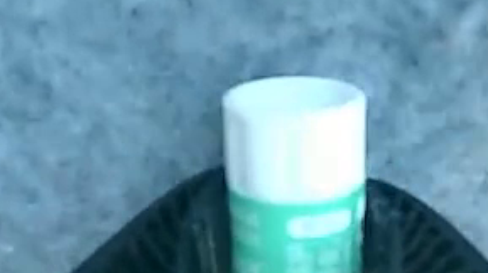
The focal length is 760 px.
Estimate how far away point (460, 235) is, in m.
0.106
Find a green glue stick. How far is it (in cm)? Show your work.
Location: (296, 150)
Endpoints: (233, 265), (360, 265)
Size in the image = 360 − 233 = 127 px
Real size ≈ 1.8 cm
Depth = focal length × real size / size in the image = 760 × 1.8 / 127 = 10.8 cm
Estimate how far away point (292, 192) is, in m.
0.104
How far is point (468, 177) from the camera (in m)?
0.123
